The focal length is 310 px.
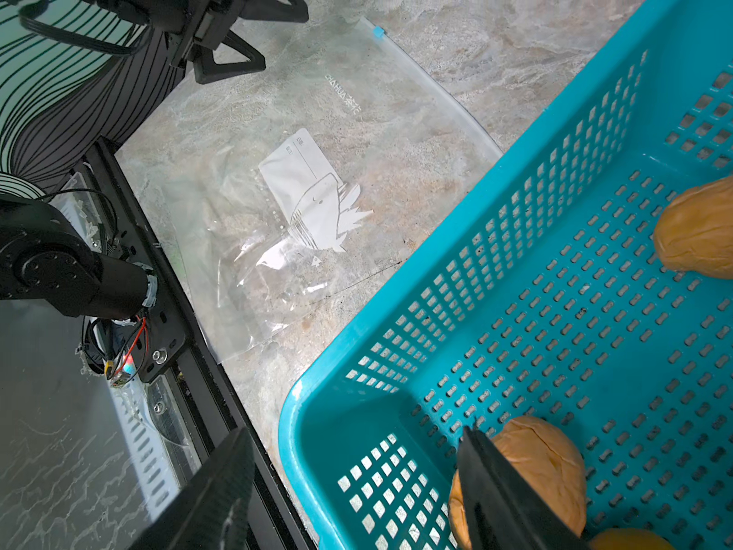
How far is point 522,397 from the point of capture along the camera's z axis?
23.5 cm

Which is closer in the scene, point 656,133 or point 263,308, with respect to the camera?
point 656,133

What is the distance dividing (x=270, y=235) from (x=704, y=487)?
381 millimetres

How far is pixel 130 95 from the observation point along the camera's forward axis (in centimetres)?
49.1

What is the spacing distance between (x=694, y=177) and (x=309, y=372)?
309 mm

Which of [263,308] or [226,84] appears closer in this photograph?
[263,308]

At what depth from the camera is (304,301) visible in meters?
0.309

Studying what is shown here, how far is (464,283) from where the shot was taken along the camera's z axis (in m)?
0.211

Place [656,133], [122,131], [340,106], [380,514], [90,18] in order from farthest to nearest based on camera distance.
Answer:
[122,131]
[90,18]
[340,106]
[656,133]
[380,514]

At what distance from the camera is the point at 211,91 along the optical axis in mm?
438

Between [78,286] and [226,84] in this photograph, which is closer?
[78,286]

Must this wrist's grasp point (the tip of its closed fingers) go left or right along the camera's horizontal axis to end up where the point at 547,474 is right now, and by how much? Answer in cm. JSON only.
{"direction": "right", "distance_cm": 10.4}

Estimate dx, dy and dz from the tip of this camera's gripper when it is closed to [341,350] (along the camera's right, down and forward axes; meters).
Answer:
(-0.012, -0.010, 0.079)

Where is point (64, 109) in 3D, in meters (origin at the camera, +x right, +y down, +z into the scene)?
(-0.461, -0.234, 0.453)

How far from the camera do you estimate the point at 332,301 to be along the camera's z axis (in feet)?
0.986

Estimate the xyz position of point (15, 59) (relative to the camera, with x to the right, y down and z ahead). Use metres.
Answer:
(-0.467, -0.265, 0.393)

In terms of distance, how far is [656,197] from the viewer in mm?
242

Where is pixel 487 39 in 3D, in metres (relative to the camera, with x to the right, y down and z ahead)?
(0.124, -0.228, 0.322)

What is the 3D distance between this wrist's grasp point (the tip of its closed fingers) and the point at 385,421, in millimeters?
144

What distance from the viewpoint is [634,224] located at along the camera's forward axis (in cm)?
24.1

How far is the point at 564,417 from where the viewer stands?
0.730 feet

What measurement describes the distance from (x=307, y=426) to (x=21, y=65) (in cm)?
59.6

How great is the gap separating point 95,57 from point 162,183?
0.213m

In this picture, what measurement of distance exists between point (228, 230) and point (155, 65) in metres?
0.347

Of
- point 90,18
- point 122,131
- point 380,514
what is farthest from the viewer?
point 122,131

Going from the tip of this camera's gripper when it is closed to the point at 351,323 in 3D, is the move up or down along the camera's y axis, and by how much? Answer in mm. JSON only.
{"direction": "up", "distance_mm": 24}

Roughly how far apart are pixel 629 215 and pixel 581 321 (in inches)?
3.41
